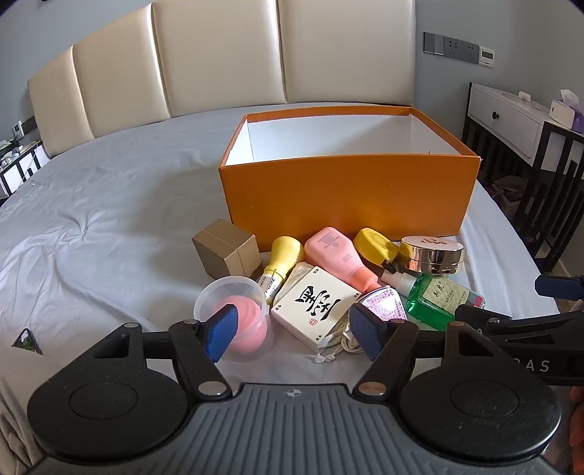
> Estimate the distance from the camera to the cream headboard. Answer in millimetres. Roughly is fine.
Approx. 770 mm
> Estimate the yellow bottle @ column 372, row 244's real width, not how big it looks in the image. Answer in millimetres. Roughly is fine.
Approx. 49 mm
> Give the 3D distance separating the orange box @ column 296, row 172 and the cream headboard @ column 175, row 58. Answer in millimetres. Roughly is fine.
Approx. 905 mm
